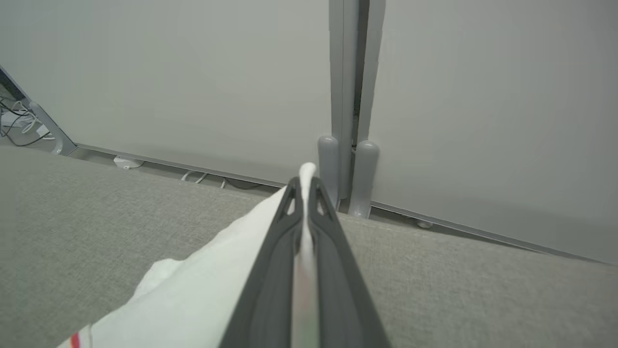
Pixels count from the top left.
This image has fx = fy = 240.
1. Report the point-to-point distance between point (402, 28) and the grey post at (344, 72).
The 3D distance between point (402, 28) and the grey post at (344, 72) comes to 90 mm.
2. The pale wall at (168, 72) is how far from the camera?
The distance from the camera to the pale wall at (168, 72) is 412 mm.
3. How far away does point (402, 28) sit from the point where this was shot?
From the look of it, point (402, 28) is 281 mm from the camera.
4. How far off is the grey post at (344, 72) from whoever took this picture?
The camera is separated from the grey post at (344, 72) by 339 mm.
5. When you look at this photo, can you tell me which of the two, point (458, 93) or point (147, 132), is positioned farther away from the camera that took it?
Looking at point (458, 93) and point (147, 132), the one further back is point (147, 132).
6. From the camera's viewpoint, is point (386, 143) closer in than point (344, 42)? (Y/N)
N
